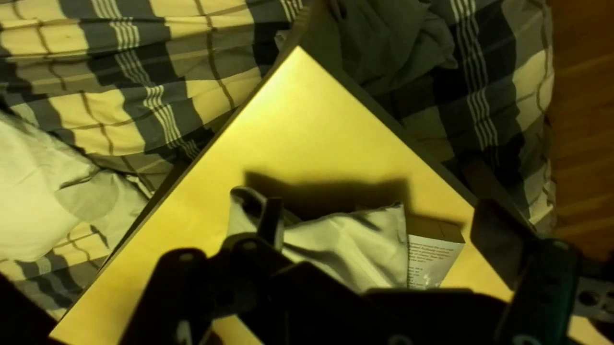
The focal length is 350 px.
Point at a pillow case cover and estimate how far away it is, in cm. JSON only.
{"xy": [355, 245], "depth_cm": 31.4}
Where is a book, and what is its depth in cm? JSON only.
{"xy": [432, 259], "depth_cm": 32.8}
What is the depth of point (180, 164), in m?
0.796
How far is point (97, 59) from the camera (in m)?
0.660
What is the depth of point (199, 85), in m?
0.678
